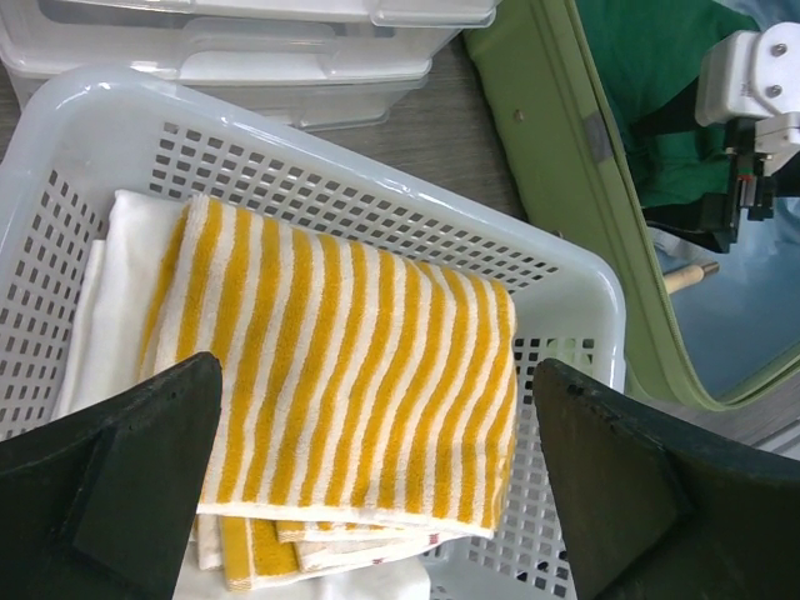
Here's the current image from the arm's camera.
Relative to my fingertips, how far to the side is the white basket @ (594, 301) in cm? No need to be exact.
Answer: right 14 centimeters
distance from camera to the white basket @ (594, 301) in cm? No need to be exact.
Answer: around 35 centimeters
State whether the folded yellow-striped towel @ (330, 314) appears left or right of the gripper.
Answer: left
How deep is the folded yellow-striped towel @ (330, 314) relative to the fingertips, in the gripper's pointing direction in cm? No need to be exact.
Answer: around 9 centimeters
